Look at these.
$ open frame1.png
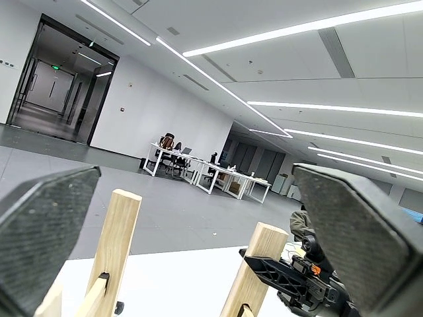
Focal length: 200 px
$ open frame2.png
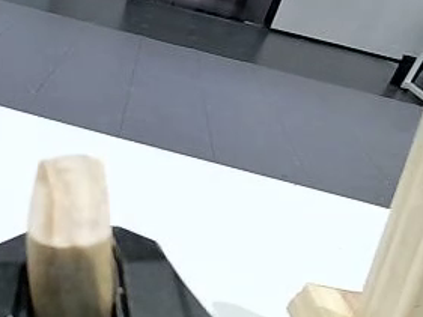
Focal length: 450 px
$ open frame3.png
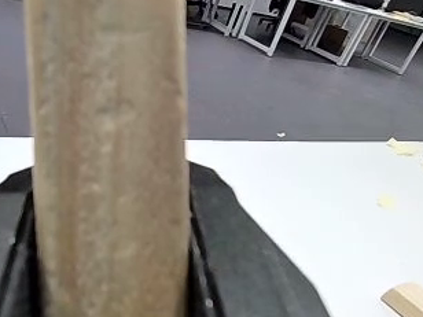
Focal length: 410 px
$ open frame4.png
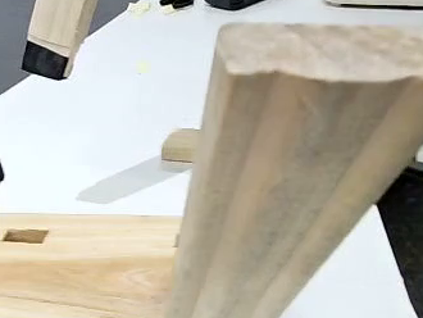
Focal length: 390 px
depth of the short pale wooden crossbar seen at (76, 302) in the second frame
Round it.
6 cm

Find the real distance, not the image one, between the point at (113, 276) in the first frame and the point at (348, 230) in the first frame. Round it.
26 cm

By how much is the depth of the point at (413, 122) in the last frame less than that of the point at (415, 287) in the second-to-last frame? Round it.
42 cm

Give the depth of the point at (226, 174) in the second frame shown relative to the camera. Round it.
51 cm

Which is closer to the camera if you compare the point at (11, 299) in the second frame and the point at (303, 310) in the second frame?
the point at (11, 299) in the second frame

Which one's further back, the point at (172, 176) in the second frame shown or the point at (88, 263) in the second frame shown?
the point at (172, 176) in the second frame shown

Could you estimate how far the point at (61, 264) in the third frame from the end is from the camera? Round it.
6 cm

